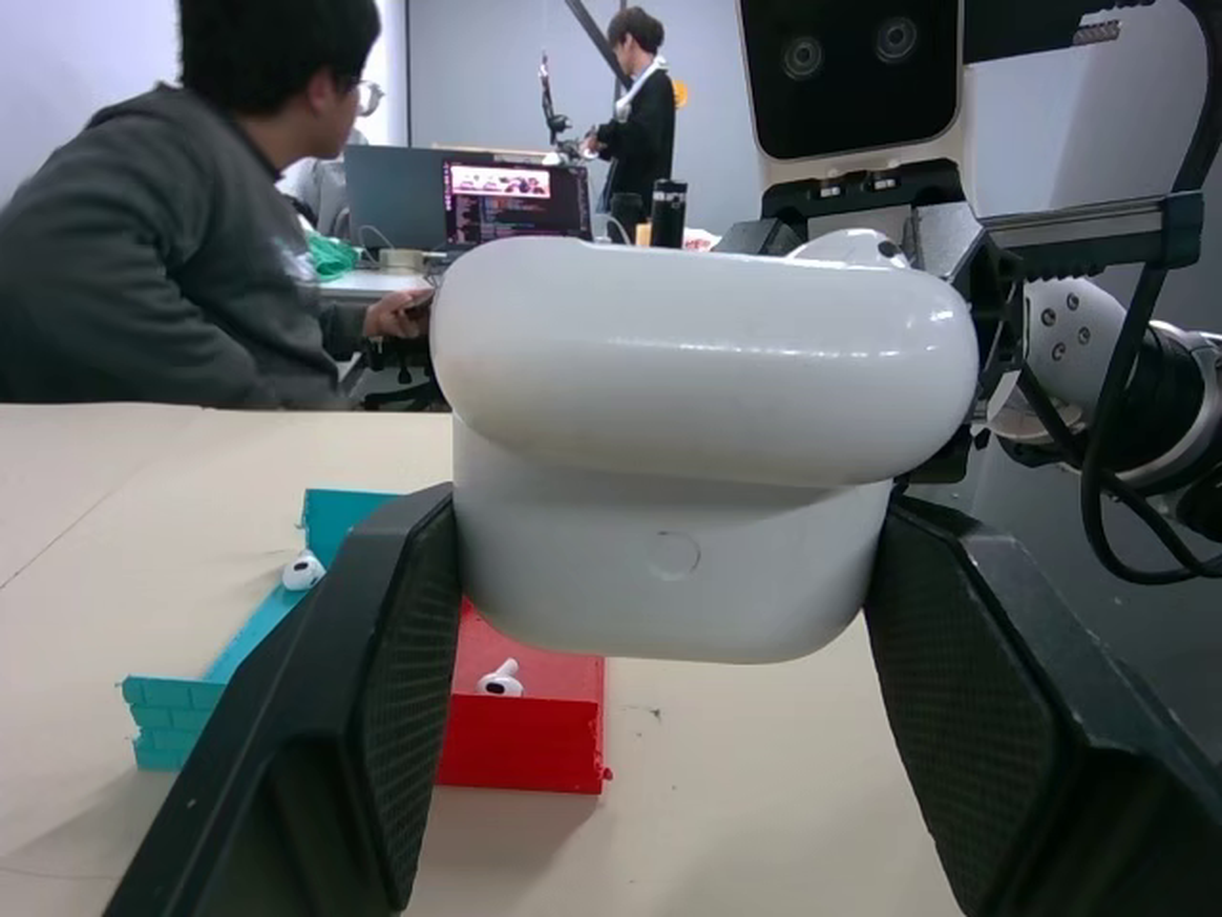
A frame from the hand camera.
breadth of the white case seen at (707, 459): 4.9 centimeters
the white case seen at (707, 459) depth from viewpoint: 7.7 centimeters
